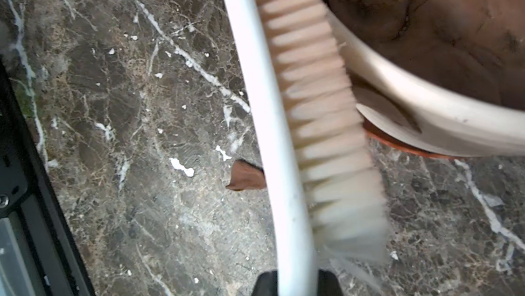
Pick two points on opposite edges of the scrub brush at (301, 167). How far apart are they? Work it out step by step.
Physical span ≈ 2.9 cm
Edges: (264, 173), (370, 157)
Apparent span = √((370 - 264)² + (173 - 157)²) = 107 px
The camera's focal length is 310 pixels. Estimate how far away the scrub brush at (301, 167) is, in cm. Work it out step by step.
Depth = focal length × physical span / apparent span = 310 × 2.9 / 107 = 8.4 cm
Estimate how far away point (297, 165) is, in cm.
8.3
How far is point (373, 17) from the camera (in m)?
0.168
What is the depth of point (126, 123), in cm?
32.9
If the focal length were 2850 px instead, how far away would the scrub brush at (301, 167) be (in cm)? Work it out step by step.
Depth = focal length × physical span / apparent span = 2850 × 2.9 / 107 = 77.2 cm
